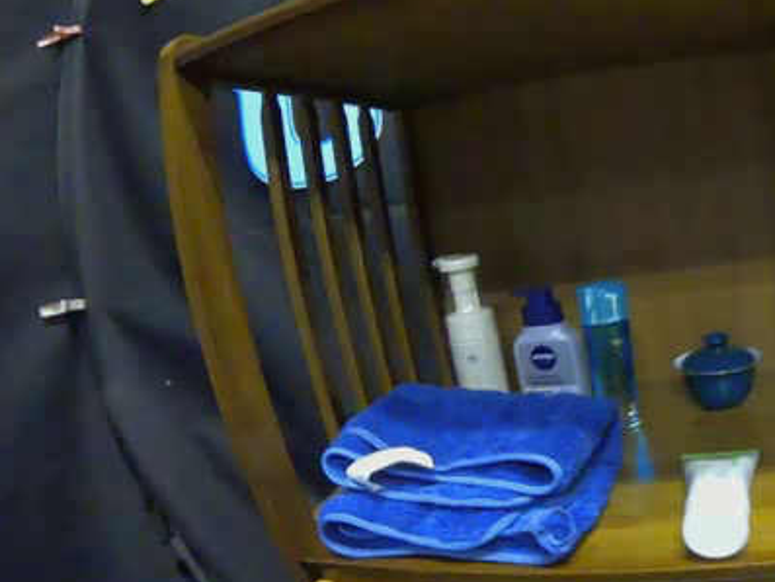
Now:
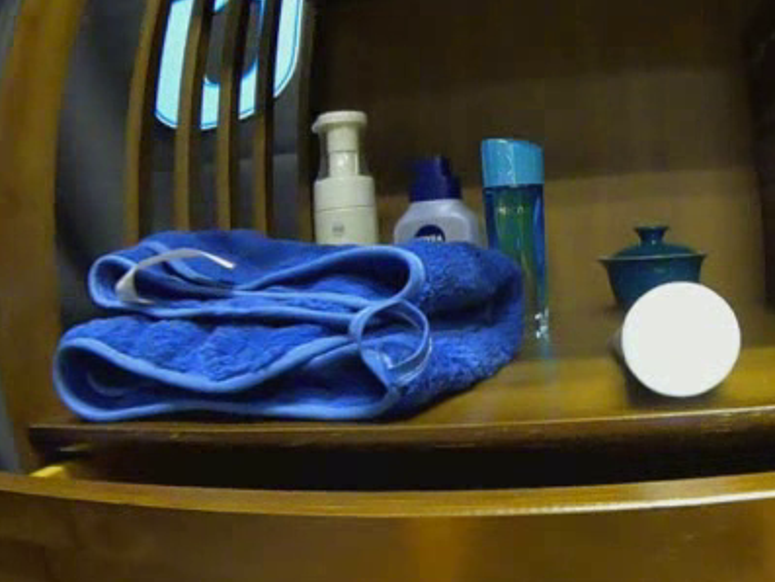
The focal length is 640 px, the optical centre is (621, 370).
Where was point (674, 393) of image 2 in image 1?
[710, 553]
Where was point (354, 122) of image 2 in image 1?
[470, 266]
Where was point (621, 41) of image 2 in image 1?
[683, 142]
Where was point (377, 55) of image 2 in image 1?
[467, 163]
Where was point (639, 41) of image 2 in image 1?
[698, 141]
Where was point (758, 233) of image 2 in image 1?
out of view
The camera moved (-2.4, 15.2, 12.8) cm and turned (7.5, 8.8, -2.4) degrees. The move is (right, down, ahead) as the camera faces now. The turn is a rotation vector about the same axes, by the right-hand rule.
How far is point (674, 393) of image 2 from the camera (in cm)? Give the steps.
Same point in image 1: (710, 553)
Lens distortion: too large to triangulate
Depth ~ 19.3 cm
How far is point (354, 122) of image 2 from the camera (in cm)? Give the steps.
Same point in image 1: (470, 266)
Lens distortion: too large to triangulate
Depth ~ 37.4 cm
